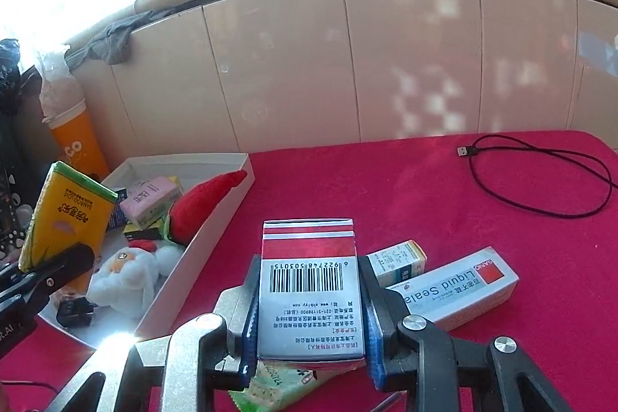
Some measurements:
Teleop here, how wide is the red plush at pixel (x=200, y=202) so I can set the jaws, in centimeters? 3.3 cm
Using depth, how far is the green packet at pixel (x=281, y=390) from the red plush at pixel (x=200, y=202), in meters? 0.194 m
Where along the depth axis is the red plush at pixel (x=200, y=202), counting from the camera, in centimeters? 29.9 cm
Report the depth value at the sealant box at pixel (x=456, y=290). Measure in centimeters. 20.1 cm
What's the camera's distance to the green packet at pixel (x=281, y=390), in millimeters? 184 mm
